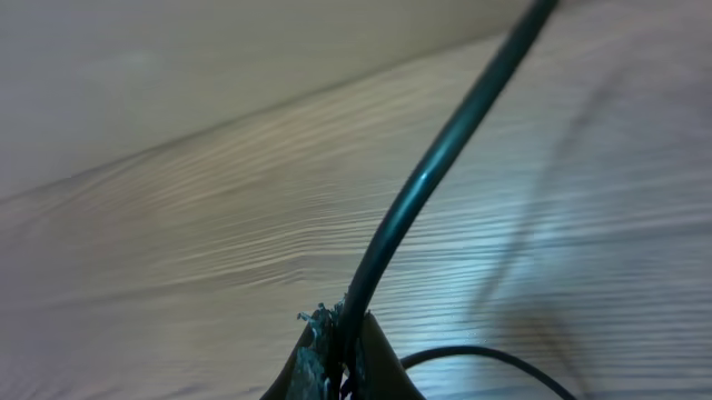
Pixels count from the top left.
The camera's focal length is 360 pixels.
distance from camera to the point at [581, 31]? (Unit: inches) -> It's 9.9 inches away.
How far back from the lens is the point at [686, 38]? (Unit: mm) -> I'd say 224 millimetres.
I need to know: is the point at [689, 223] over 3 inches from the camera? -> Yes
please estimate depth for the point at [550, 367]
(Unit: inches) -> 8.4 inches from the camera.
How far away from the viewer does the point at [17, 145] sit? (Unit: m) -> Roughly 0.392 metres from the viewpoint.
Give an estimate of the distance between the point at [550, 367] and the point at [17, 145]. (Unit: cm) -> It's about 54.1 centimetres.
